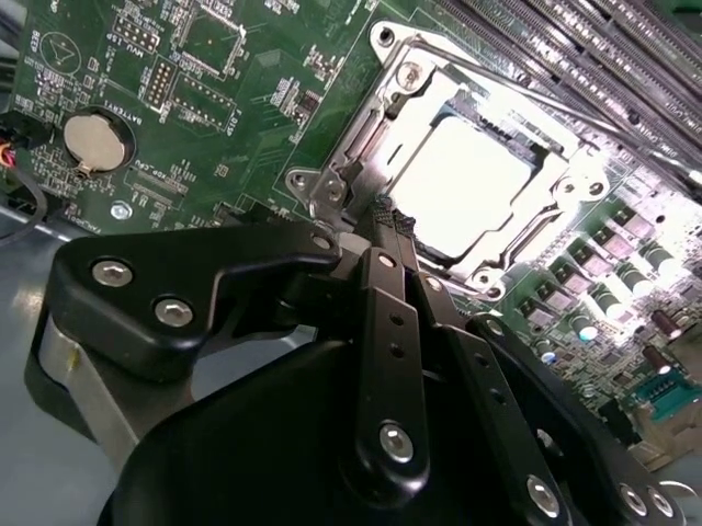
How far into the scene is the spot at pixel 45,72, counting from the camera (millimeters)? Just the number. 140
Estimate how far from the lens the spot at pixel 214,403 is. [millimeters] Just the number. 65
Judging by depth only, is the spot at pixel 504,484 nearer to the viewer than the spot at pixel 412,26? yep
Quick sanity check: the spot at pixel 396,292 more than 83 millimetres out from the camera? yep
At what distance from the camera does the spot at pixel 530,385 appear (millimeters)? Just the number. 101
Say the depth of the spot at pixel 540,375. [millimeters] Just the number. 104
Please determine how far apart the spot at pixel 530,385 and the spot at pixel 45,72 are. [millimeters] Just the number. 172
